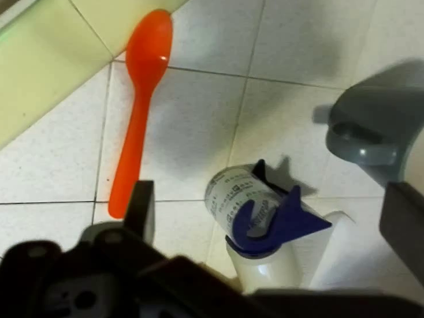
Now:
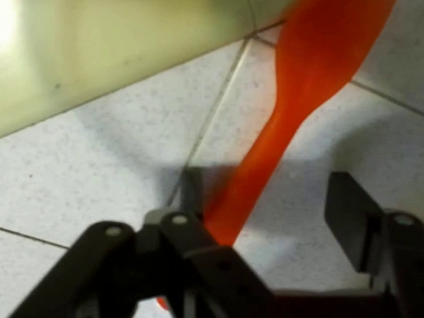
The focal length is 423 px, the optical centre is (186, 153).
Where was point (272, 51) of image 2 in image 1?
[125, 65]
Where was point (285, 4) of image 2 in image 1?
[122, 42]
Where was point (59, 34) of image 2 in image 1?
[17, 89]
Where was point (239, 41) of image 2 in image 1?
[107, 65]
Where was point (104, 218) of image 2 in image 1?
[67, 178]
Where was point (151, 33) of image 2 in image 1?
[62, 74]
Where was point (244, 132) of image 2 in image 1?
[125, 108]
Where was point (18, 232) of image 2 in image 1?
[21, 202]
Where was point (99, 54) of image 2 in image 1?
[40, 92]
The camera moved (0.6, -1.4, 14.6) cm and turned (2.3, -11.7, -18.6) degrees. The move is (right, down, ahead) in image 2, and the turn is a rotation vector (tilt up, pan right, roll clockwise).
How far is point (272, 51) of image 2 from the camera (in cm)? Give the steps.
Match in image 1: (125, 65)
Lens distortion: small
Without the rotation = (125, 65) rotated by (-2.3, 11.7, 18.6) degrees = (239, 82)
Shift in x = 239 - 272 = -33 px
Pixels from centre = 239 - 186 = 53 px
Depth = (focal length × move right - pixels from centre × move ahead) / shift = (423 × 0.6 - 53 × 14.6) / (-33) = (253.8 - 773.8) / (-33) = -520 / (-33) = 15.8 cm
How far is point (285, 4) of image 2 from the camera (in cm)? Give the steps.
Match in image 1: (122, 42)
Lens distortion: small
Without the rotation = (122, 42) rotated by (-2.3, 11.7, 18.6) degrees = (243, 59)
Shift in y = 59 - 4 = 55 px
Pixels from centre = 59 - 153 = -94 px
Depth = (focal length × move down - pixels from centre × move ahead) / shift = (423 × (-1.4) - (-94) × 14.6) / 55 = (-592.2 - (-1372.4)) / 55 = 780.2 / 55 = 14.2 cm
